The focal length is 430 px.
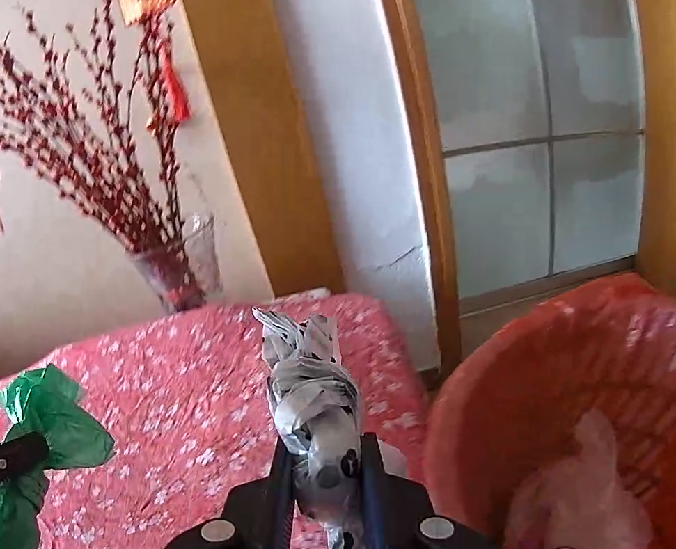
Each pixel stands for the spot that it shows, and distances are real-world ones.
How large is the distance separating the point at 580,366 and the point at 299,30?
73.8 cm

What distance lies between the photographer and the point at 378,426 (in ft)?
0.791

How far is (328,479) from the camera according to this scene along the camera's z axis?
0.330 feet

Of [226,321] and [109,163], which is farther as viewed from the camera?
[109,163]

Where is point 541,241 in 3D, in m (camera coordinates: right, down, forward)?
(0.696, -0.131, 1.360)

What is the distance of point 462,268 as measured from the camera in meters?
1.362

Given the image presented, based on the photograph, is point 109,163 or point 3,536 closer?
point 3,536

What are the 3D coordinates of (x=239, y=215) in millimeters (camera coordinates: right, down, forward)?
(-201, -126, 872)

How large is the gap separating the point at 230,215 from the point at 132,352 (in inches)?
21.56

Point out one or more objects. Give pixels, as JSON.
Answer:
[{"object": "wooden-framed glass door", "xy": [537, 96]}]

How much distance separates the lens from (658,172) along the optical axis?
1.170 meters

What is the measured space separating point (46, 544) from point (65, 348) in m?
0.230

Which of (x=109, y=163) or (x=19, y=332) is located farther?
(x=19, y=332)

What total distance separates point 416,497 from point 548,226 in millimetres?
1448

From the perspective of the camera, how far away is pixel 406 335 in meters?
1.073

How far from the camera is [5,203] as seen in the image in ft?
2.491

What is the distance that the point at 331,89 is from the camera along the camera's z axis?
787mm

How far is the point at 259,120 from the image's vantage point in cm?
77.5
